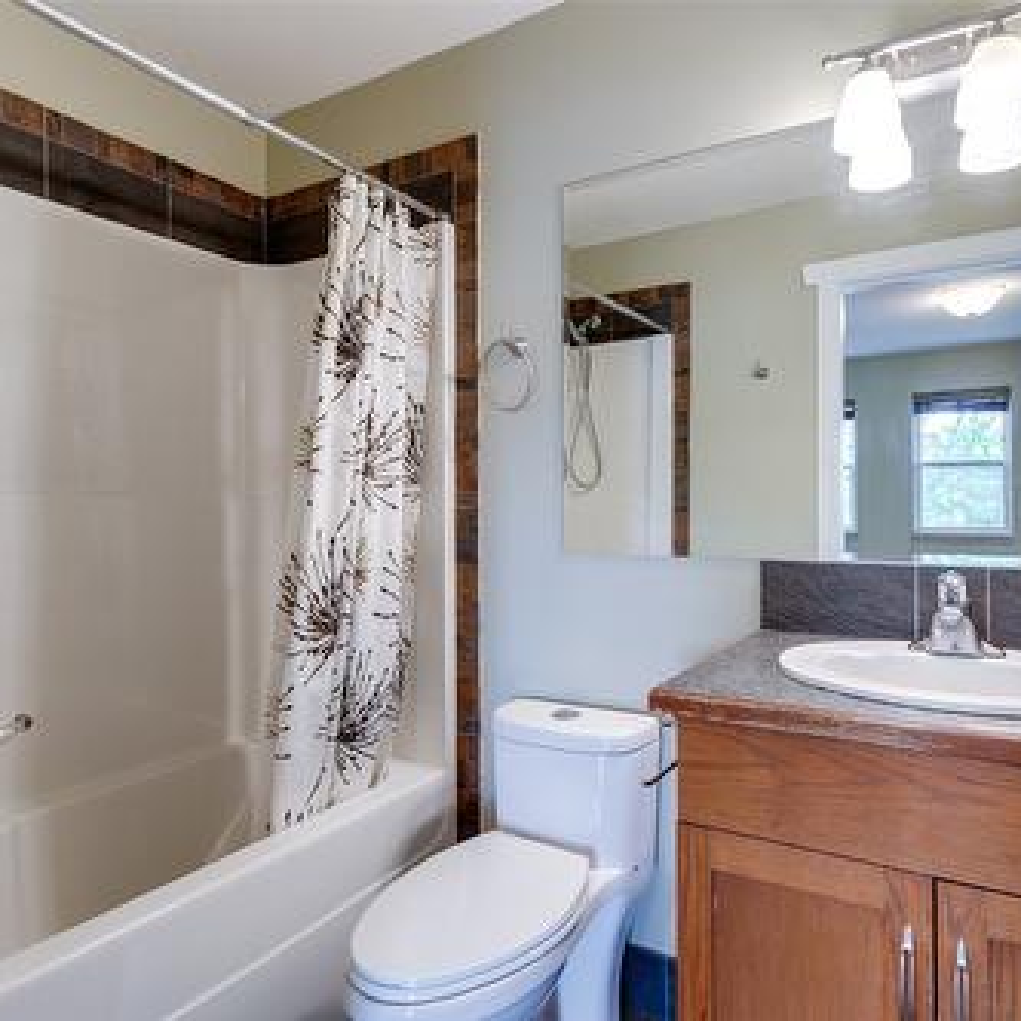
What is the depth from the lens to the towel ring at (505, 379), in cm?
187.0
